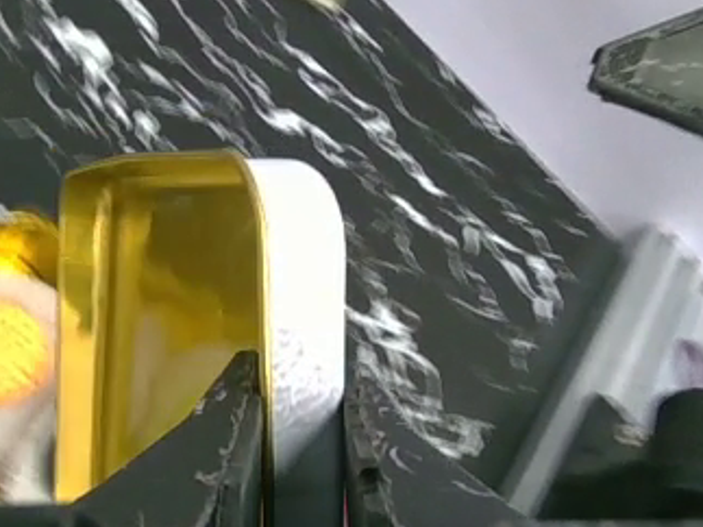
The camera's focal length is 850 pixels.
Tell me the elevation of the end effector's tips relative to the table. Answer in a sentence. I'd estimate 28.4 centimeters.
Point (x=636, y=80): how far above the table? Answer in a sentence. It's 28.4 centimeters up.
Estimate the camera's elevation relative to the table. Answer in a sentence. The camera is at 40.7 centimeters.
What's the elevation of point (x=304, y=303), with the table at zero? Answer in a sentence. Its height is 31.2 centimeters.
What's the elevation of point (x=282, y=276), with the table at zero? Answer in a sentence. It's 31.3 centimeters up.
